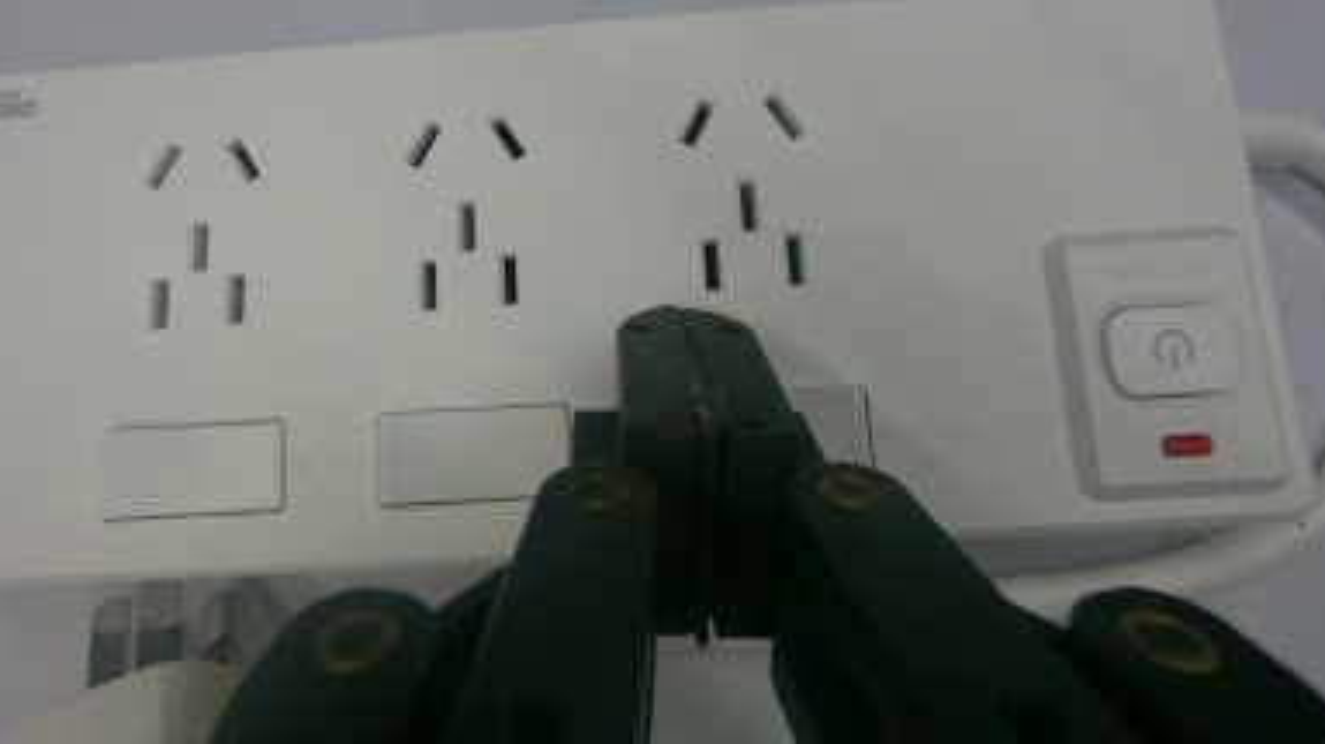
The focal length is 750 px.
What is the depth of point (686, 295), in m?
0.115
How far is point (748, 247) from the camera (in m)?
0.115
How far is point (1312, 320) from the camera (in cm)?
13.2
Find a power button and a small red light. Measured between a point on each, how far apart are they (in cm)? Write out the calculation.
Power button: pixel (1174, 354), depth ≈ 10.7 cm
Small red light: pixel (1177, 444), depth ≈ 10.5 cm
Gap in the image plane ≈ 1.3 cm
Depth gap = 10.7 − 10.5 = 0.2 cm
Distance = √(gap in the image plane² + depth gap²) = √(1.3² + 0.2²) = 1.3 cm
